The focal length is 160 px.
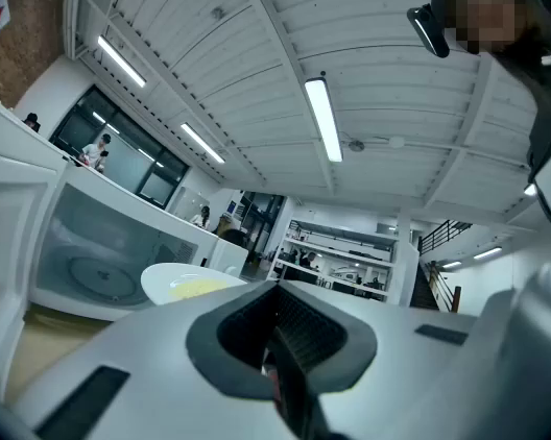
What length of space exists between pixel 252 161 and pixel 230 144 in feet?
2.085

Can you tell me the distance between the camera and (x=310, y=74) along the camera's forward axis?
1360 mm

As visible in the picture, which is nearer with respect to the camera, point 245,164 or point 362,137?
point 362,137

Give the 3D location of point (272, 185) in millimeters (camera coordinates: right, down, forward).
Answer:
(-68, -897, 3955)

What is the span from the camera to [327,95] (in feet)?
3.926

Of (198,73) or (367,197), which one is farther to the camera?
(367,197)

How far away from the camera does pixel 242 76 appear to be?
61.43 inches

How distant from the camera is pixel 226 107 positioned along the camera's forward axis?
2.152 metres

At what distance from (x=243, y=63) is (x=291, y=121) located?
102.9cm

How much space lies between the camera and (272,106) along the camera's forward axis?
1.902 meters

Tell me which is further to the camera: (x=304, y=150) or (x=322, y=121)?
(x=304, y=150)

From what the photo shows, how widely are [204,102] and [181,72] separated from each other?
2.085ft

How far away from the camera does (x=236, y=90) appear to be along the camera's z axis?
5.840 ft

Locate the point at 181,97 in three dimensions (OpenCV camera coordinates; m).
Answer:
(-1.575, -2.000, 1.929)

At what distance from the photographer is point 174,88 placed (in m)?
1.779

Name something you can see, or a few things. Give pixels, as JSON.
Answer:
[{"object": "plate", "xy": [167, 278]}]

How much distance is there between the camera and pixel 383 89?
1.192 m

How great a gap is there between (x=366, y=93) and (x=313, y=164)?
5.003ft
